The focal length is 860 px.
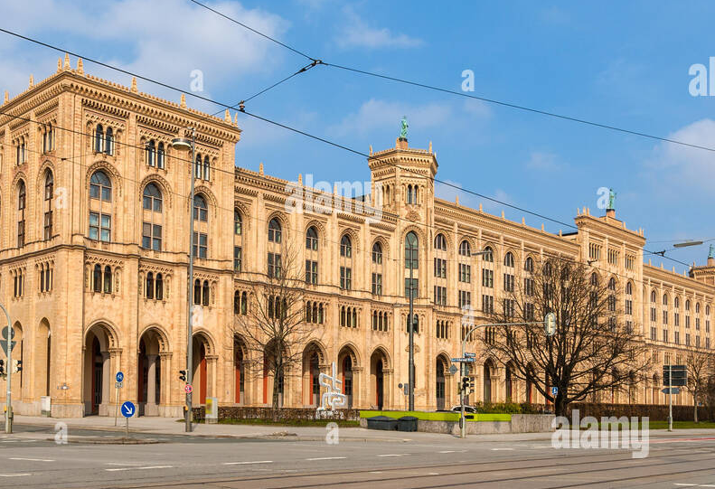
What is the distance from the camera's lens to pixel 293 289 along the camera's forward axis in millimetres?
66274

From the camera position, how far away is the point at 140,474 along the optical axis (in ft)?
55.2

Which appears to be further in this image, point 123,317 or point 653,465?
point 123,317

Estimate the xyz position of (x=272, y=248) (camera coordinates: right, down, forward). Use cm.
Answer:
(-719, 31, 7214)

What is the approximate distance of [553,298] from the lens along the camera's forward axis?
182ft

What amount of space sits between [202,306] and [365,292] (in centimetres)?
2018

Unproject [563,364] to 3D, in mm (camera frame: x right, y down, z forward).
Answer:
(13097, 7652, 54983)

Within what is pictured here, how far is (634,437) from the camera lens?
42.0m

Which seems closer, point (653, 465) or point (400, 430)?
point (653, 465)

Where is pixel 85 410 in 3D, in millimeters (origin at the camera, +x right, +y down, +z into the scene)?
(-18181, 11109, 56801)

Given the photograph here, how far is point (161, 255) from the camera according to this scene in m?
60.6

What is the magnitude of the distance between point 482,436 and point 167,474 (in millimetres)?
26557

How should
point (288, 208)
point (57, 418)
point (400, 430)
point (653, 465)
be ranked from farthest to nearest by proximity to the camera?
point (288, 208), point (57, 418), point (400, 430), point (653, 465)

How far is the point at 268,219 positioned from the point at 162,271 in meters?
13.3

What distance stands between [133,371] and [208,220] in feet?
43.5

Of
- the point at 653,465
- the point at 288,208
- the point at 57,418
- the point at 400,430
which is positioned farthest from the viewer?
the point at 288,208

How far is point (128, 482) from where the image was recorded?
15064 millimetres

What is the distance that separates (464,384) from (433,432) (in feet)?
14.1

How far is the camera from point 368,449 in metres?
28.4

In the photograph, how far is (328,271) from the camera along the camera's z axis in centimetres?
7622

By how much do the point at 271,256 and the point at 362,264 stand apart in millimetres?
10997

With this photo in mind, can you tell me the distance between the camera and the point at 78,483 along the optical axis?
48.5 feet

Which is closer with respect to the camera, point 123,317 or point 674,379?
point 674,379
